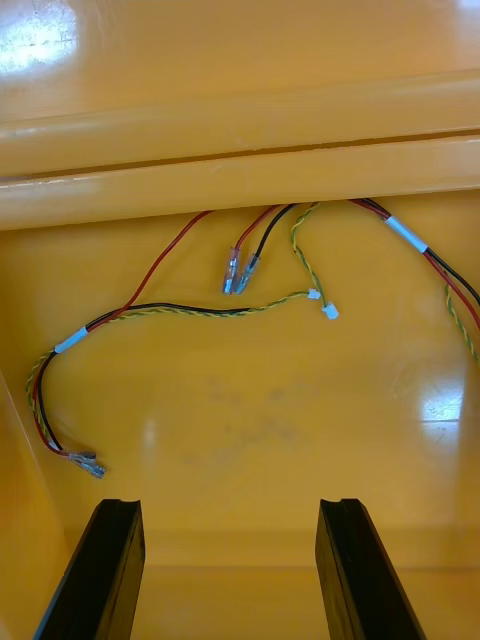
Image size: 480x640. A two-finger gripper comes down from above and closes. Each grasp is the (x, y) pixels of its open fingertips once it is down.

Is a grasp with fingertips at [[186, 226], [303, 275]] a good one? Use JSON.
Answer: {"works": false, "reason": "blocked"}

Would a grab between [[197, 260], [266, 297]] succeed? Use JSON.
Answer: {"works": true}

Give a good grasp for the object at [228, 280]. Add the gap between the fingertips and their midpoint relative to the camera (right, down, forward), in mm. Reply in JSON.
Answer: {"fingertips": [[213, 231], [281, 265]], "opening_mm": 37, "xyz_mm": [8, -34, 191]}

